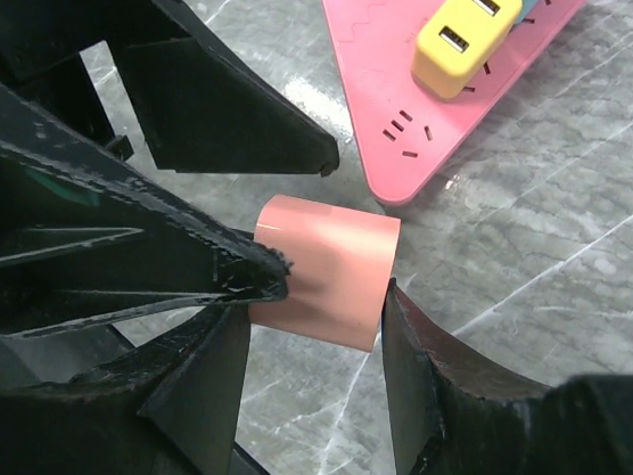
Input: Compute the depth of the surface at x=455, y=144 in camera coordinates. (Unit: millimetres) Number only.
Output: 218
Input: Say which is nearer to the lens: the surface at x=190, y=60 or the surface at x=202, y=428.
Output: surface at x=202, y=428
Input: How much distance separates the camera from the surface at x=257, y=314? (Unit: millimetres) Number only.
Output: 143
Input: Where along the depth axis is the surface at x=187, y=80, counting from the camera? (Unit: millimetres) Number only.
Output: 158
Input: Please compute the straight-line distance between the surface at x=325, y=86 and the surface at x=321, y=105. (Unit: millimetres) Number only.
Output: 12
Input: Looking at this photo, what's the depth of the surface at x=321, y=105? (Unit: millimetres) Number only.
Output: 275
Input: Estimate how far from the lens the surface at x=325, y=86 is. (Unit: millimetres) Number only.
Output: 275
